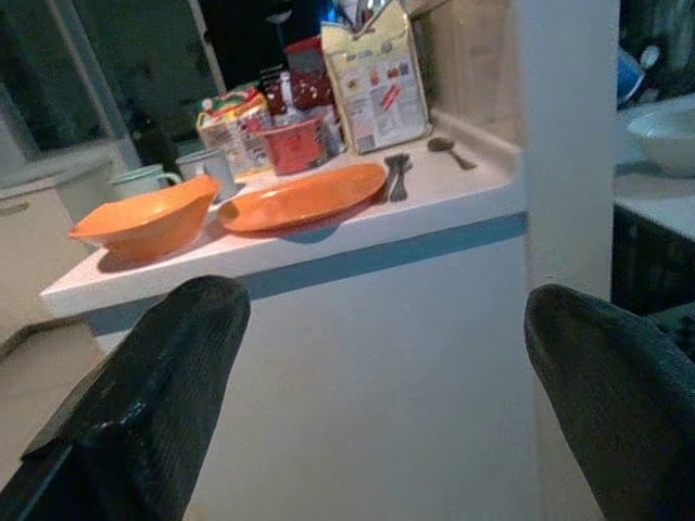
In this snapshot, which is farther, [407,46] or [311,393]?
[407,46]

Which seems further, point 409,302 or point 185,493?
point 409,302

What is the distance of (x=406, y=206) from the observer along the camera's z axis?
490 mm

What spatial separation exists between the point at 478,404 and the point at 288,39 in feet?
2.606

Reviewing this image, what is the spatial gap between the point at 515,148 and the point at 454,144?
20.8 cm

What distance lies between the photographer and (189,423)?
71mm

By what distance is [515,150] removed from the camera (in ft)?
1.551

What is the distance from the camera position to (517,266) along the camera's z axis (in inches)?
20.89

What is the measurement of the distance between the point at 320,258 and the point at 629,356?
45.7cm

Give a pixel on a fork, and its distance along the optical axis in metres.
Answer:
(393,173), 0.607 metres

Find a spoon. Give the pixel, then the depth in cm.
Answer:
(445, 149), 67.4 cm

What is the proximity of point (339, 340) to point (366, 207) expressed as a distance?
0.178m

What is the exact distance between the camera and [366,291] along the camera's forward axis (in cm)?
54.0

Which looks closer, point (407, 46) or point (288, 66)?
point (407, 46)

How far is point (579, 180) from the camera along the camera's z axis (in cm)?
47.9

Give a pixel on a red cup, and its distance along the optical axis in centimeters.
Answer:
(292, 142), 76.3 centimeters

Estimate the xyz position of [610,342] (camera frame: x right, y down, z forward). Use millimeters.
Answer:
(42, 13, 72)

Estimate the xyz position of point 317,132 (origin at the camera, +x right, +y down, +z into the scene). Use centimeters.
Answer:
(-6.0, -22.6, 77.1)

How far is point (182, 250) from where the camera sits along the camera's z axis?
1.738 ft

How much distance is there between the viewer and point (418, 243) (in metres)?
0.514
